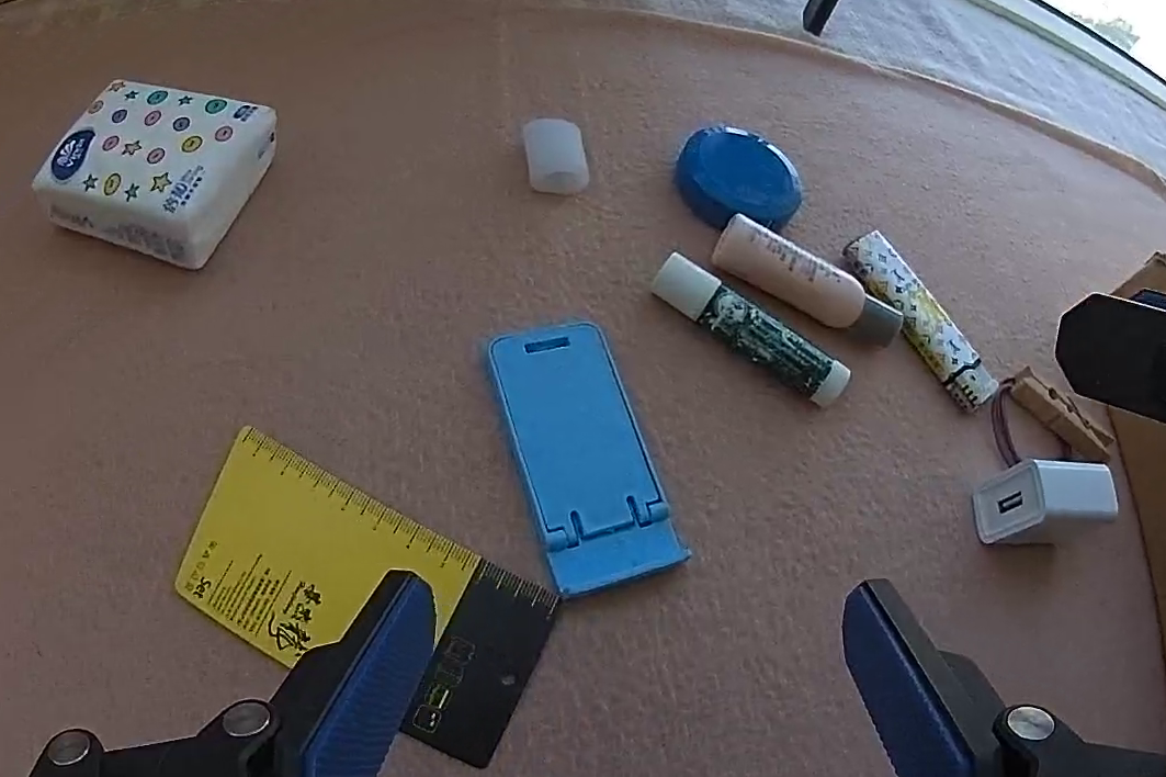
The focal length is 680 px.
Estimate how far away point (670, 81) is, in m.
0.279
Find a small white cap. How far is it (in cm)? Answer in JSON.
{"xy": [556, 157], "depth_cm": 22.4}
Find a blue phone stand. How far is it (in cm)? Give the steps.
Pixel: (581, 459)
Edge pixels: (542, 327), (624, 581)
Size in the image = sqrt((624 - 542)**2 + (581 - 327)**2) = 267 px
Real size ~ 7.7 cm
Distance from the camera = focal length * real size / size in the image = 680 * 7.7 / 267 = 19.6 cm
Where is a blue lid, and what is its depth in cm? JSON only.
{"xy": [737, 176], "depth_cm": 24.3}
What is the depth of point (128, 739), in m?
0.117
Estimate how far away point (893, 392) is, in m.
0.236
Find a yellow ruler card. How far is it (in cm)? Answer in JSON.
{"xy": [329, 547], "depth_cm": 15.7}
